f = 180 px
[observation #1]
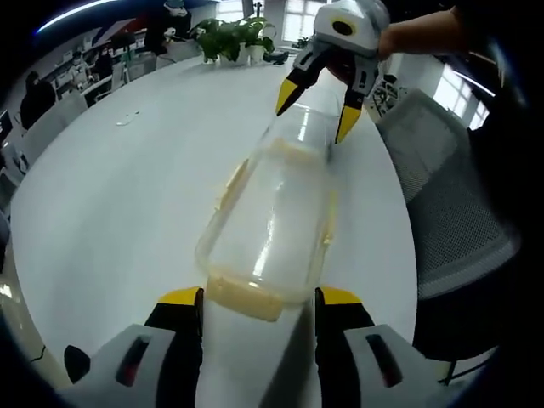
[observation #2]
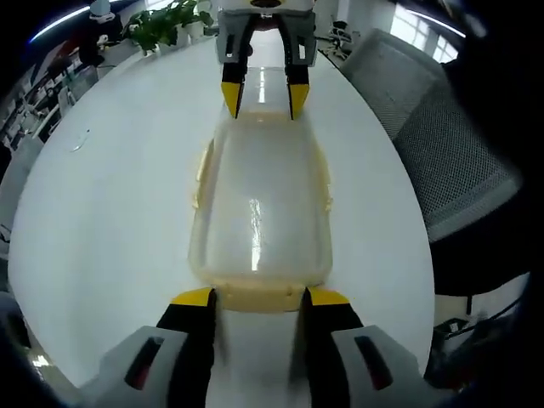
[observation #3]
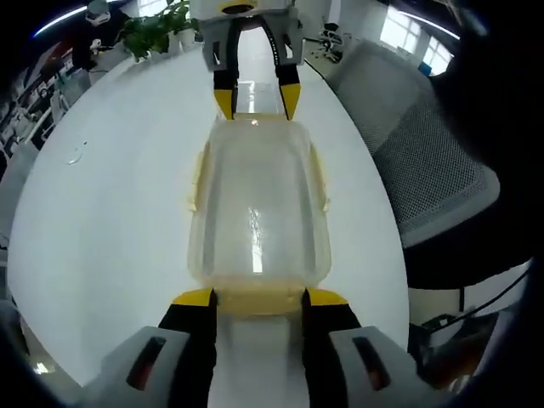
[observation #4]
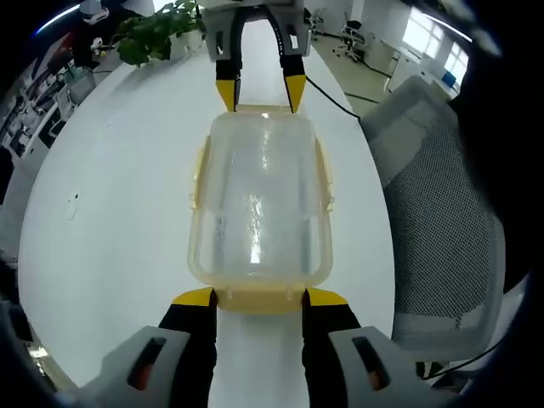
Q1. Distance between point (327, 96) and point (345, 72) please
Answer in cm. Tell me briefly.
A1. Straight line: 268.1 cm.

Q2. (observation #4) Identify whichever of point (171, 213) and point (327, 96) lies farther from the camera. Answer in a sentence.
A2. Point (327, 96) lies farther out.

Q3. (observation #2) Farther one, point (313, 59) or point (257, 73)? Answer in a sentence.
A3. It's point (257, 73).

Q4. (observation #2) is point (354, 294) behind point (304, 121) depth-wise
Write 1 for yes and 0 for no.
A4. 0

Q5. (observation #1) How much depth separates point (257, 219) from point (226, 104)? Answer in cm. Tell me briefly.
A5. About 16.1 cm.

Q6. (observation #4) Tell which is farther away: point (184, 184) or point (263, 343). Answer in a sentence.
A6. Point (184, 184) is further.

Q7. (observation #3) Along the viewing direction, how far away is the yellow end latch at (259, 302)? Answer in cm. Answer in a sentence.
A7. Its depth is about 10.6 cm.

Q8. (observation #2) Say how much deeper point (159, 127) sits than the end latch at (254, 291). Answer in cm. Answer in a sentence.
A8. Depth difference is 9.3 cm.

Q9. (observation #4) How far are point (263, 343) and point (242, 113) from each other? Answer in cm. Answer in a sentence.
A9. The distance is about 25.9 cm.

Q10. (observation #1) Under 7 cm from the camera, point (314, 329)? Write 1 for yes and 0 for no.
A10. 0

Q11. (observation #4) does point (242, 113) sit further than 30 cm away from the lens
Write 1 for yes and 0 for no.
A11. 0

